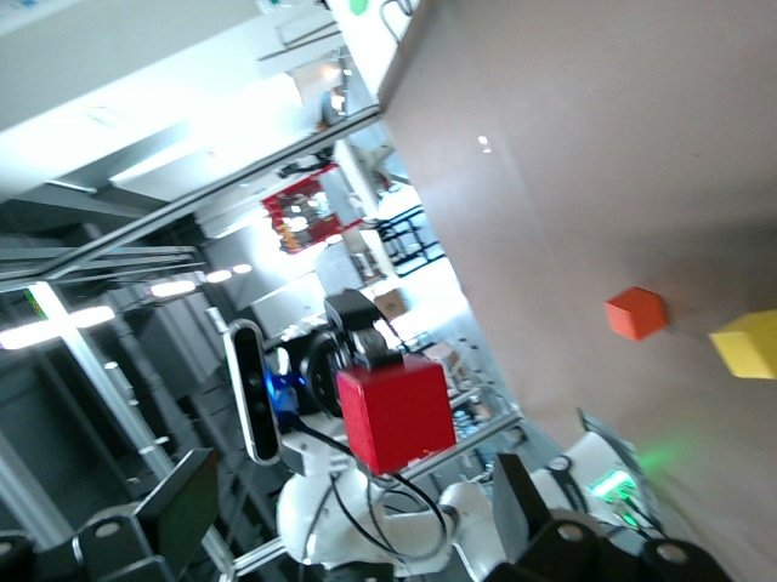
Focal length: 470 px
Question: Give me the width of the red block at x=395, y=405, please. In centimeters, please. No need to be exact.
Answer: 5 centimeters

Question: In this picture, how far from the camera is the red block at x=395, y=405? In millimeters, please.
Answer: 218 millimeters

